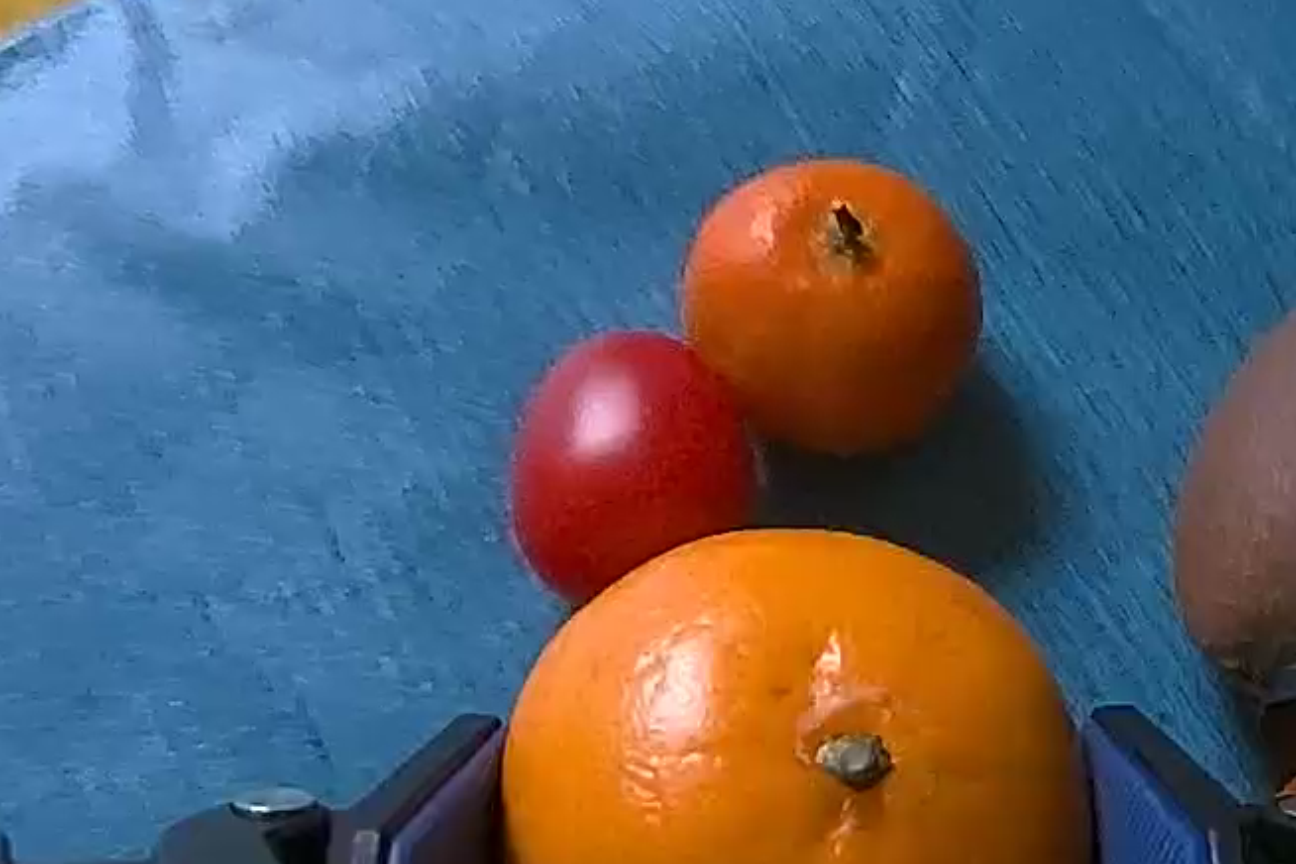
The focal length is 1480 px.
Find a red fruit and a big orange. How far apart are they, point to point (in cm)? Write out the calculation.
Red fruit: at (631, 434), depth: about 17.7 cm
Big orange: at (797, 811), depth: about 12.3 cm
Offset across the image: about 3.7 cm
Depth offset = 17.7 - 12.3 = 5.4 cm
Straight-line distance = sqrt(offset across the image^2 + depth offset^2) = sqrt(3.7^2 + 5.4^2) = 6.5 cm
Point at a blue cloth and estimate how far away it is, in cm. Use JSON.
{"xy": [157, 335], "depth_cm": 19.8}
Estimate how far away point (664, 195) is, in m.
0.218
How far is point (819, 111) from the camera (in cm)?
22.7
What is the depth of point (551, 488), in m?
0.175
